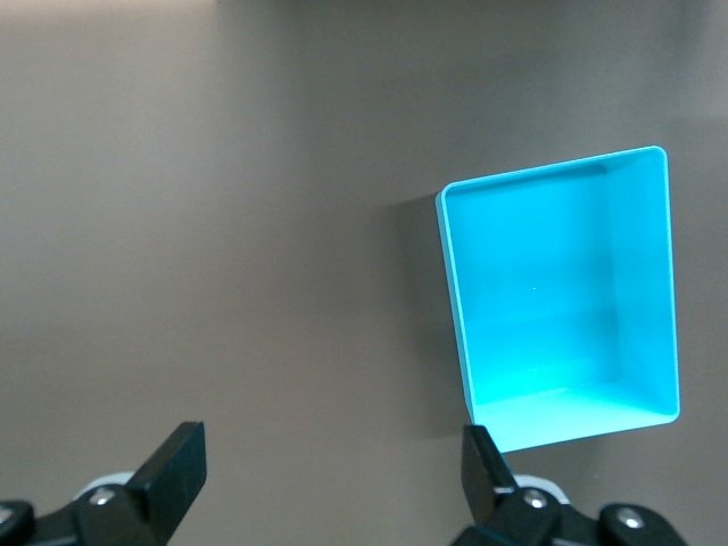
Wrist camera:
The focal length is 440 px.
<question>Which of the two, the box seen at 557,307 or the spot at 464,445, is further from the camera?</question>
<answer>box seen at 557,307</answer>
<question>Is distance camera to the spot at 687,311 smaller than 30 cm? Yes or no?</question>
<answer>No</answer>
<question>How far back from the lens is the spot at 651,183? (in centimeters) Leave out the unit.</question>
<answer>48.2</answer>
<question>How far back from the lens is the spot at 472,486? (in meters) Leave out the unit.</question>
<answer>0.133</answer>
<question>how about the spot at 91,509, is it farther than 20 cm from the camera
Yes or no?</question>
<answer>No</answer>
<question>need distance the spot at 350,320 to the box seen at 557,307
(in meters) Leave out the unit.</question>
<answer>0.275</answer>
